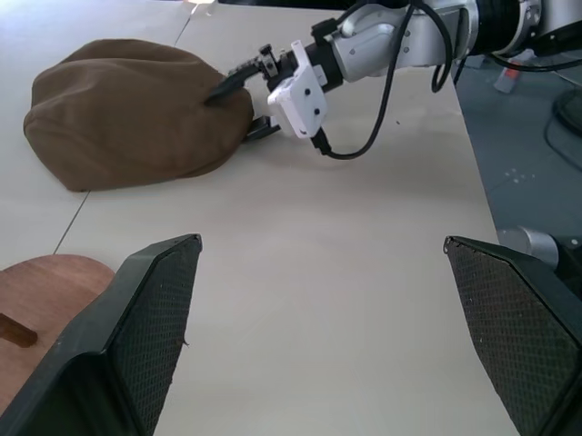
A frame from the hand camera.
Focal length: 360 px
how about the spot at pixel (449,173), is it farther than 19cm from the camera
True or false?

true

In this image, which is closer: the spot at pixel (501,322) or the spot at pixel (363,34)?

the spot at pixel (501,322)

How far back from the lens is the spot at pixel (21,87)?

42.9cm

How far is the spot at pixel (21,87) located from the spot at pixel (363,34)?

41.1cm

